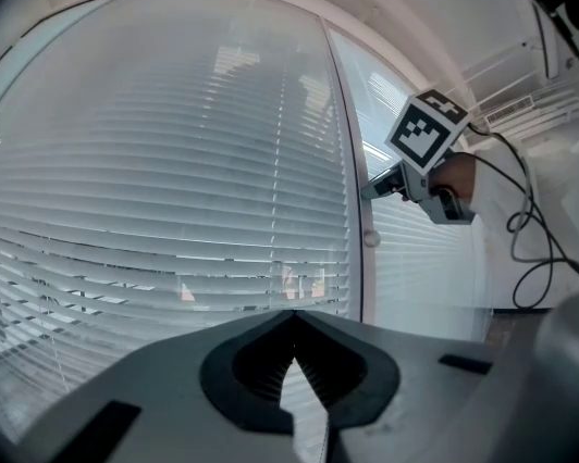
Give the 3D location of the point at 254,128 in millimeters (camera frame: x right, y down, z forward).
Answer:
(-64, -186, 264)

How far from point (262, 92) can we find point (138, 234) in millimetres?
348

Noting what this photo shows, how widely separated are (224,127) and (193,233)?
0.609 ft

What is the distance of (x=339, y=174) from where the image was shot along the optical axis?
1.061 ft

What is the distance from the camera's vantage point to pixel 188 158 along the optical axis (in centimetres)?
21.5

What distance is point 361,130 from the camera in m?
0.385

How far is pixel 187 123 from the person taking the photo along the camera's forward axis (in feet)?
0.714

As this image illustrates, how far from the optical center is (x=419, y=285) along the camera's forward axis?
16.05 inches

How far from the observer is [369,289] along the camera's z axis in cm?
27.7

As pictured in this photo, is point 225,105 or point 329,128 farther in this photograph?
point 329,128

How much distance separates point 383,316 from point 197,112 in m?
0.570

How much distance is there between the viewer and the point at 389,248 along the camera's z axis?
36.1 centimetres

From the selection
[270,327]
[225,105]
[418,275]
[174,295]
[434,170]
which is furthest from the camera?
[418,275]

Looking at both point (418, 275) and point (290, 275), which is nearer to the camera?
point (290, 275)

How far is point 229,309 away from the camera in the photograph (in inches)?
8.32

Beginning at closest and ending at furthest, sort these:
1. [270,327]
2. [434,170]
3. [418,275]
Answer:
[270,327] < [434,170] < [418,275]

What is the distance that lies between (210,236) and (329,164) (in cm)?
26.0

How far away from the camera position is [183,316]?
185mm

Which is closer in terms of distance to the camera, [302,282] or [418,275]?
[302,282]

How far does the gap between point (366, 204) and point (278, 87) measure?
1.072 feet

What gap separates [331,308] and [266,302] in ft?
0.394

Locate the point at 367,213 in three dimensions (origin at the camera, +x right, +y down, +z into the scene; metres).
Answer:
(0.149, -0.034, 0.296)

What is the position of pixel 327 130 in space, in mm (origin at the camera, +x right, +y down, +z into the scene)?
(85, -228, 331)
